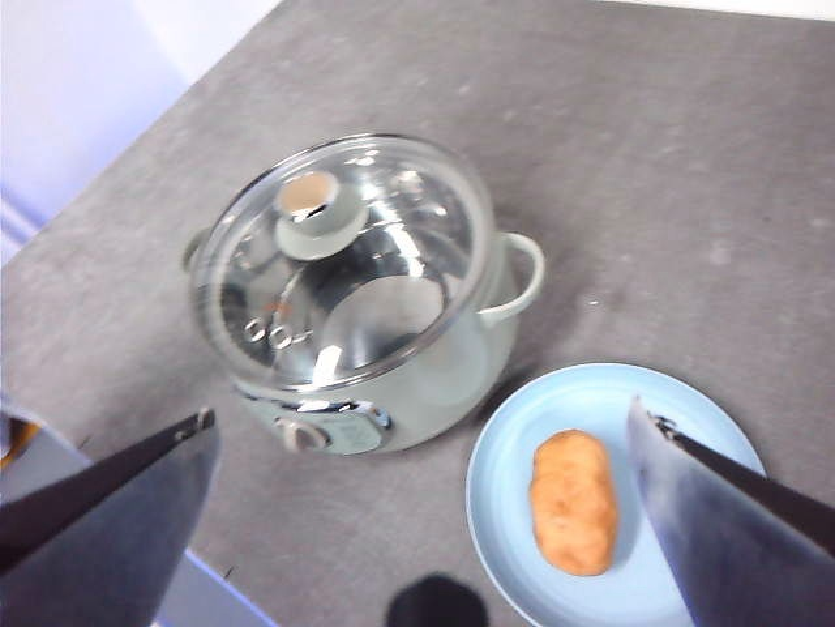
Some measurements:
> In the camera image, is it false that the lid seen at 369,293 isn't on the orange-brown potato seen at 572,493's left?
Yes
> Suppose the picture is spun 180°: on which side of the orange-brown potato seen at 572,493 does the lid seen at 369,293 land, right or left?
Right
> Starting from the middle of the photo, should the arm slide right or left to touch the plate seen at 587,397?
Right
